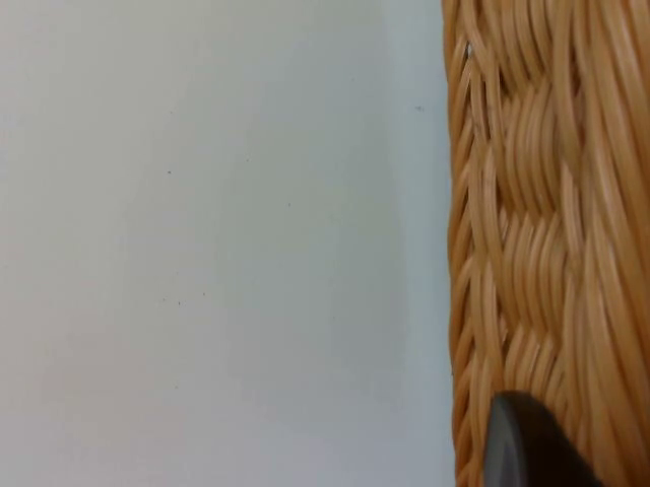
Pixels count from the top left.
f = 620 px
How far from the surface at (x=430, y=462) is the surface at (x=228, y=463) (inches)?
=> ~4.4 in
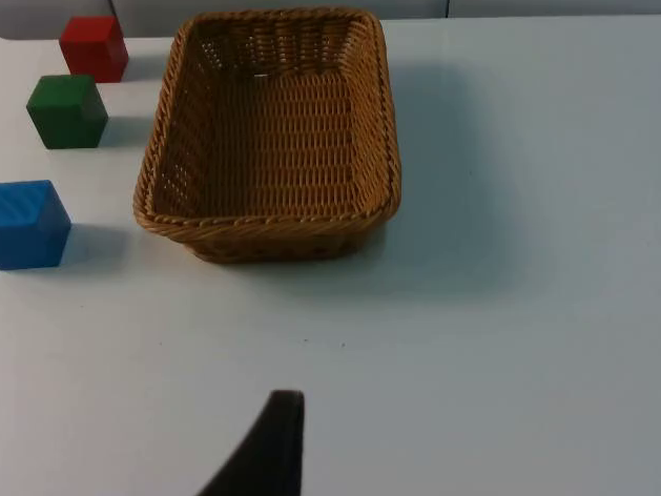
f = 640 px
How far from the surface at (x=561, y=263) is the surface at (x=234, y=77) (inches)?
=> ~14.9 in
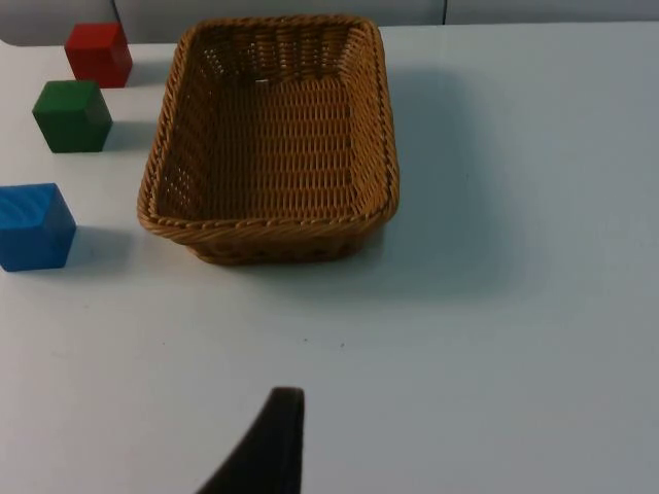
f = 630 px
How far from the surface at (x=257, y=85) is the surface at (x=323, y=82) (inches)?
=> ~2.8 in
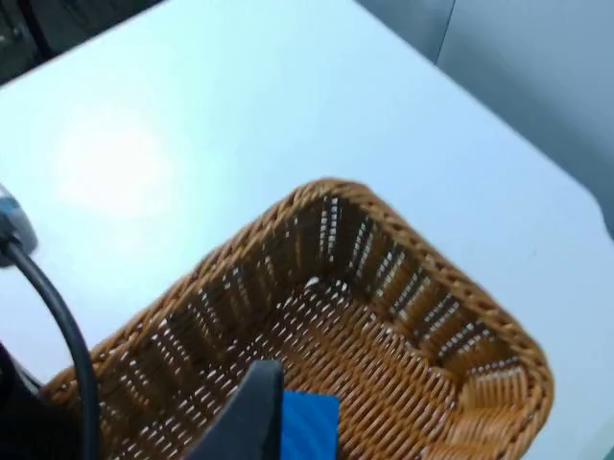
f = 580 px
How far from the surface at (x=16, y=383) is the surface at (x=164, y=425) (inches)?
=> ~8.5 in
